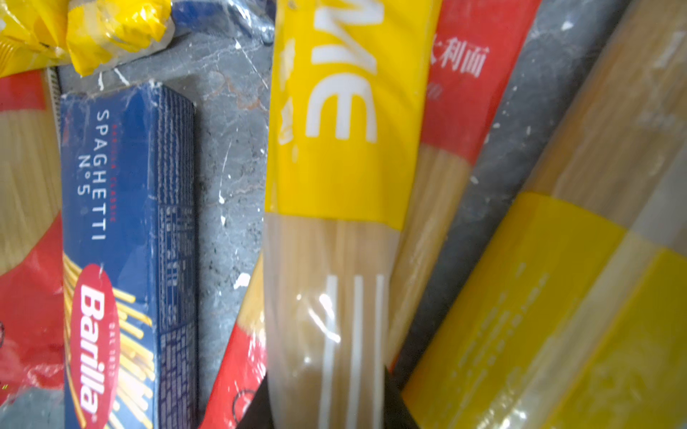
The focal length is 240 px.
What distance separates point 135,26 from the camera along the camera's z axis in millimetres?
139

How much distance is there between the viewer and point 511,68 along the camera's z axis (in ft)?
0.333

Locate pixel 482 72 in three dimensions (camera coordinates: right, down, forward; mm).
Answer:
(63, -55, 98)

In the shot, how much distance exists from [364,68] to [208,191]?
0.421 ft

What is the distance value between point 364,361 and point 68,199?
0.590ft

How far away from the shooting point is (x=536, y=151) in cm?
11.6

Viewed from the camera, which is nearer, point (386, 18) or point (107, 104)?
point (386, 18)

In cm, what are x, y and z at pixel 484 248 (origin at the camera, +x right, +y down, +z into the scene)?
(7.8, 1.6, 12.0)

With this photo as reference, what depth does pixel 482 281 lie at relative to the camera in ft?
0.341

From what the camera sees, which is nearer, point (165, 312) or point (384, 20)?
point (384, 20)

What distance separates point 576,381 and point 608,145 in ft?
0.270

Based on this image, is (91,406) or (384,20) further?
(91,406)

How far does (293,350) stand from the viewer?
64 mm

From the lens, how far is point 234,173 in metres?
0.153

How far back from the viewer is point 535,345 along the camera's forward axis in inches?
3.56

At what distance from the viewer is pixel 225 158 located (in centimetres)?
15.5

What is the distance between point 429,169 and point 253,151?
4.10 inches
